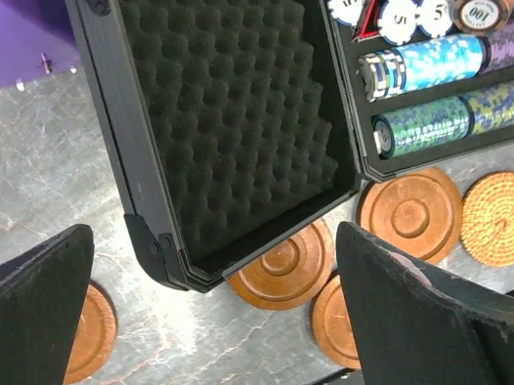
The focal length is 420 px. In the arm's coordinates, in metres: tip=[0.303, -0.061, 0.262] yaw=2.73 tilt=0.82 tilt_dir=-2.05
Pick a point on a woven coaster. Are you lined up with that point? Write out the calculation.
Woven coaster: at (505, 208)
Spot straight below the gripper: (200, 197)
Error right in the image ≈ 0.322 m
Error up in the image ≈ -0.034 m
Image right, in the arm's axes = (cos(yaw), sin(yaw)) = (cos(2.73), sin(2.73)) = (-0.916, 0.400)
Image up, in the arm's axes = (-sin(yaw), cos(yaw)) = (-0.400, -0.916)
Move = error right × image right + error up × image up = 0.322 × (-0.916, 0.400) + (-0.034) × (-0.400, -0.916) = (-0.281, 0.160) m
New position = tip + move = (0.303, -0.061) + (-0.281, 0.160) = (0.022, 0.099) m
Distance to move = √((-0.281)² + 0.160²) = 0.323 m
Lined up (within 0.02 m)? 0.323 ≥ 0.02, so no
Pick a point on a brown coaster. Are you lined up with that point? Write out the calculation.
Brown coaster: at (281, 279)
Spot straight below the gripper: (200, 197)
Error right in the image ≈ 0.084 m
Error up in the image ≈ -0.098 m
Image right, in the arm's axes = (cos(yaw), sin(yaw)) = (cos(2.73), sin(2.73)) = (-0.916, 0.400)
Image up, in the arm's axes = (-sin(yaw), cos(yaw)) = (-0.400, -0.916)
Move = error right × image right + error up × image up = 0.084 × (-0.916, 0.400) + (-0.098) × (-0.400, -0.916) = (-0.038, 0.123) m
New position = tip + move = (0.303, -0.061) + (-0.038, 0.123) = (0.265, 0.062) m
Distance to move = √((-0.038)² + 0.123²) = 0.129 m
Lined up (within 0.02 m)? 0.129 ≥ 0.02, so no
